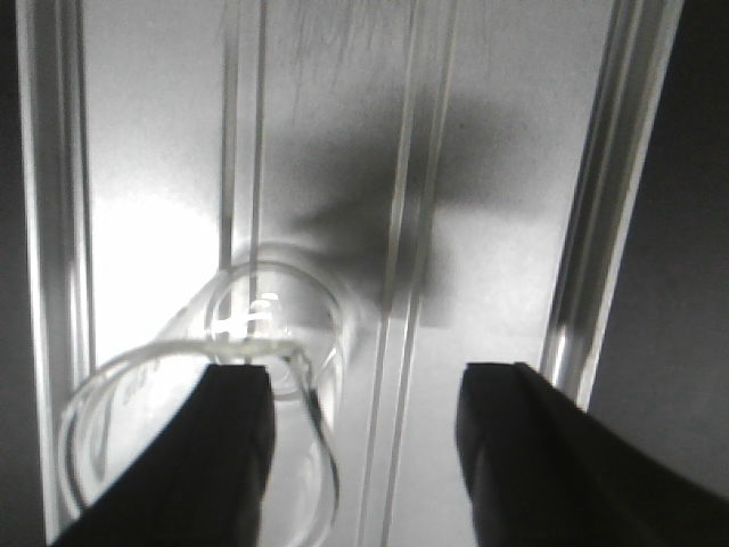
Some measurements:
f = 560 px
What's the depth to the white tray seen at (x=149, y=171) in mm? Just the number.
149
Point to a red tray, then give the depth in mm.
Red tray not visible.
